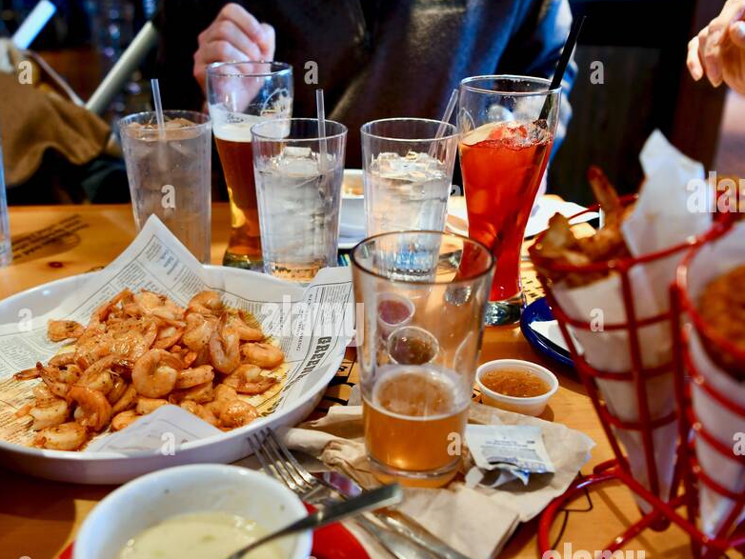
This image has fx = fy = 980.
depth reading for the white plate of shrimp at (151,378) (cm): 61.9
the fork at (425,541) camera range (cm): 49.7
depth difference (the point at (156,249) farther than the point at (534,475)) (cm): 22.7
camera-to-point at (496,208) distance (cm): 73.1
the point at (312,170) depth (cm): 75.5
